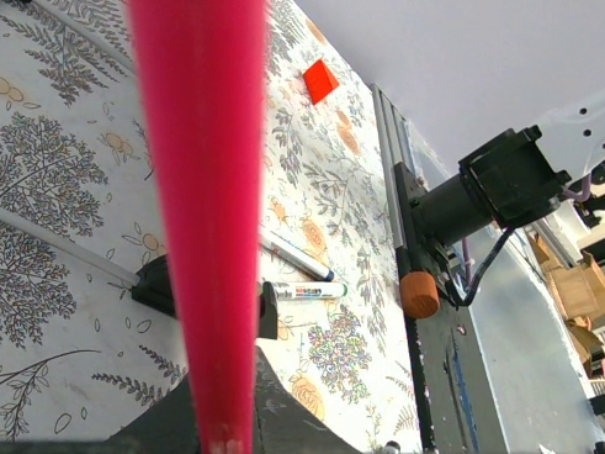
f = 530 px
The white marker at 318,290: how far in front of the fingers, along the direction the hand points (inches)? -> approx. 5.5 in
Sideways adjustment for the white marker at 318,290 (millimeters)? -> right: 53 mm
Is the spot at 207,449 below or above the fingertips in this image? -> below
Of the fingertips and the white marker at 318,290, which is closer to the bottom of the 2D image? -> the fingertips
